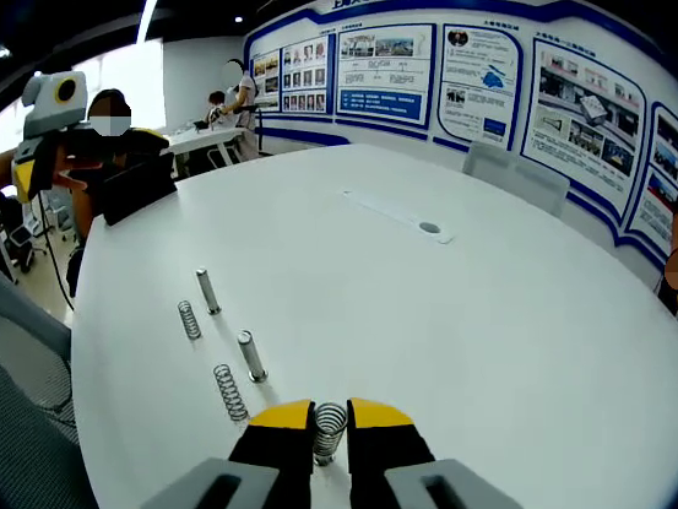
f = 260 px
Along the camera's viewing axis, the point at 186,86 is 3.19 metres out.
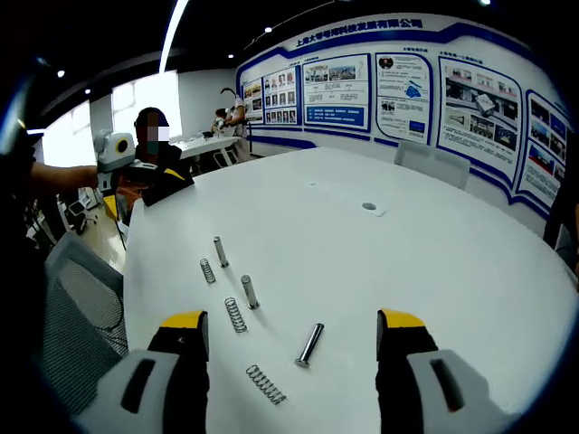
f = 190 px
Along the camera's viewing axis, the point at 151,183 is 0.29 metres out.
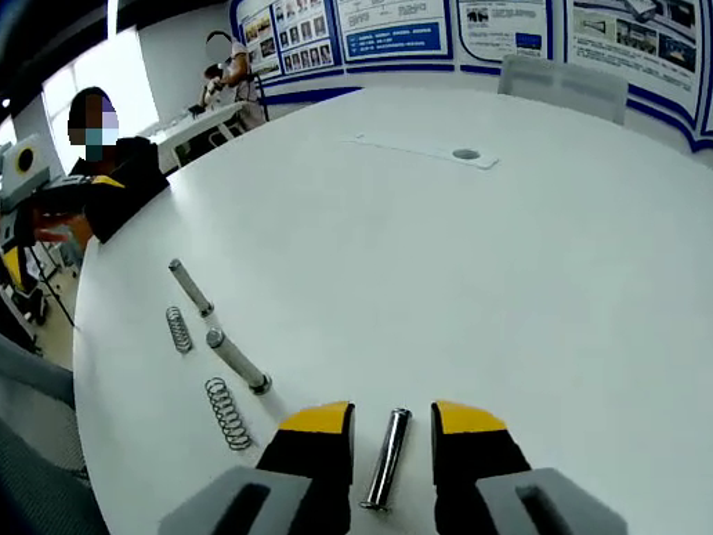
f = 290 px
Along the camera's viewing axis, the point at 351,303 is 0.22 metres out.
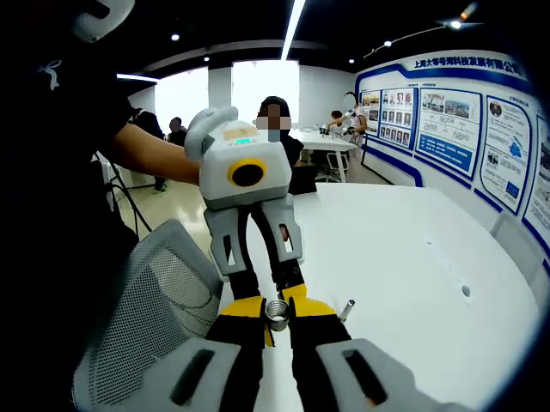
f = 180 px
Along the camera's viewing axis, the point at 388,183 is 3.06 metres out.
